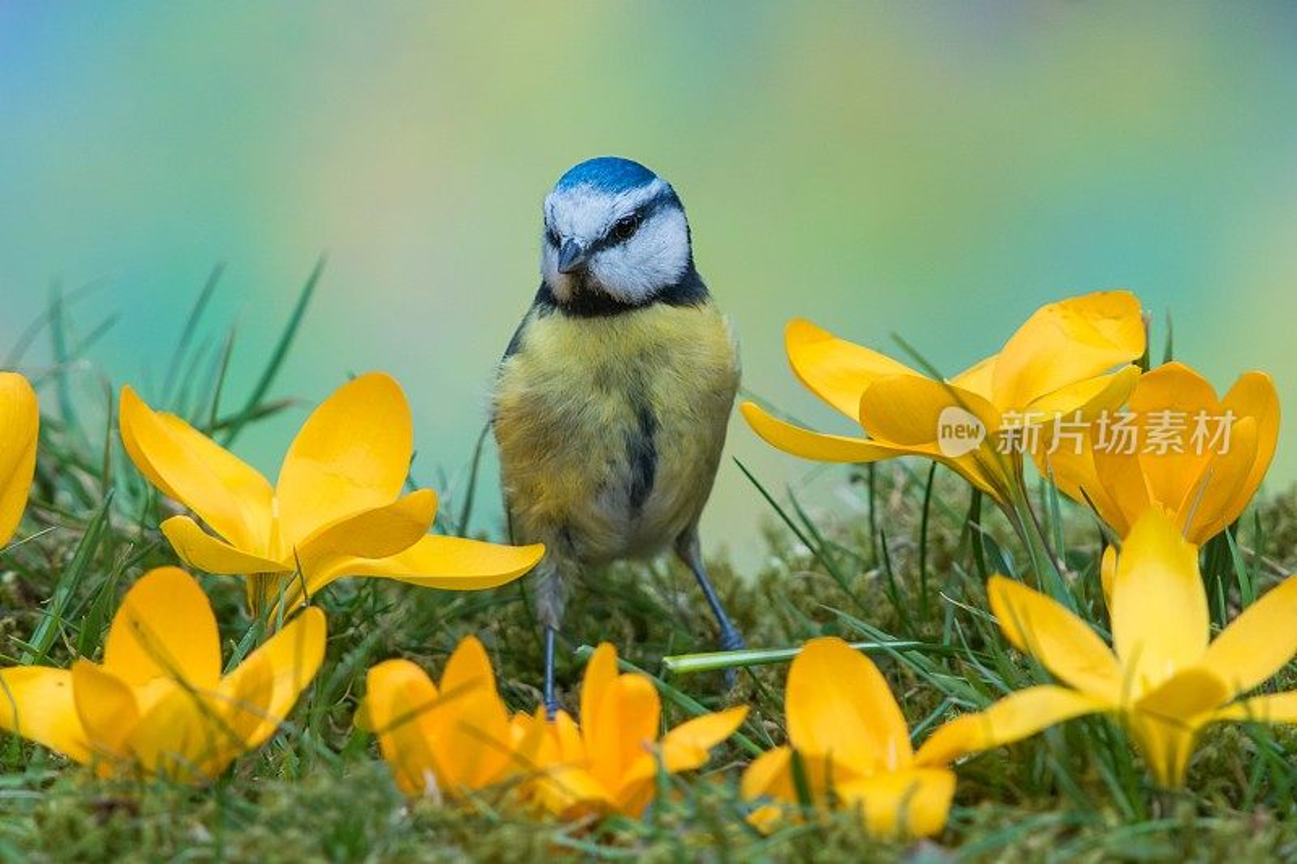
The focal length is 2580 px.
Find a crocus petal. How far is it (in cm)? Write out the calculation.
Location: (440, 564)
Endpoints: (310, 574), (543, 555)
Size in the image = sqrt((543 - 310)^2 + (574 - 555)^2) = 234 px
Real size: about 3.0 cm
Distance from the camera = focal length * real size / size in the image = 2580 * 3.0 / 234 = 33.1 cm
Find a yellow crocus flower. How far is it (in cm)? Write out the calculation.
Location: (313, 500)
Endpoints: (132, 457), (543, 551)
Size in the image = sqrt((543 - 132)^2 + (551 - 457)^2) = 422 px
Real size: about 5.5 cm
Distance from the camera = focal length * real size / size in the image = 2580 * 5.5 / 422 = 33.6 cm
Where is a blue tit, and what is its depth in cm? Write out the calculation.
Location: (615, 391)
Endpoints: (552, 712), (624, 162)
Size in the image = sqrt((624 - 552)^2 + (712 - 162)^2) = 555 px
Real size: about 8.9 cm
Distance from the camera = focal length * real size / size in the image = 2580 * 8.9 / 555 = 41.4 cm
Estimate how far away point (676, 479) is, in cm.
41.6
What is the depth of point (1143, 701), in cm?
28.8
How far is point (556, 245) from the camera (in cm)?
41.6
